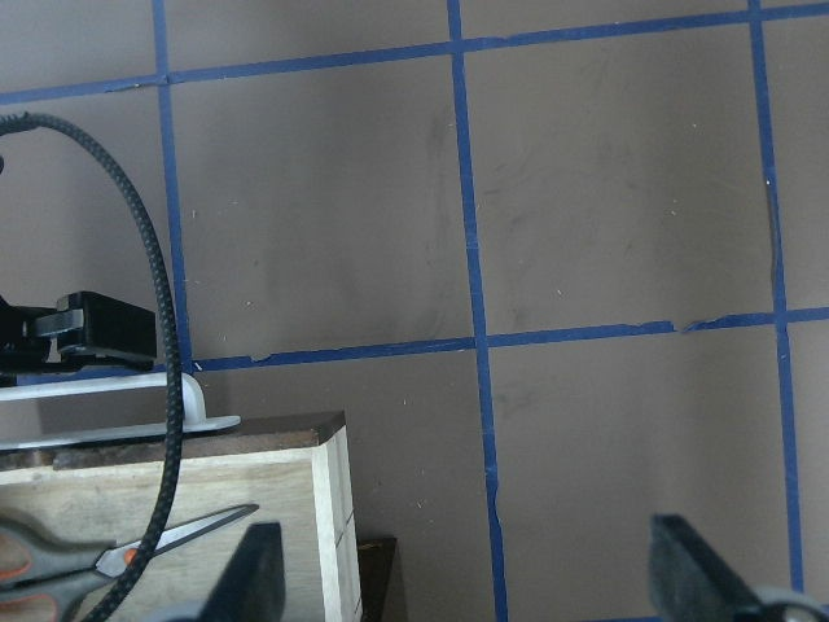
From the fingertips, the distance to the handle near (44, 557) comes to 35 centimeters.
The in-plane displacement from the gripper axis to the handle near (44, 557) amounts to 25 centimeters left and 12 centimeters down.
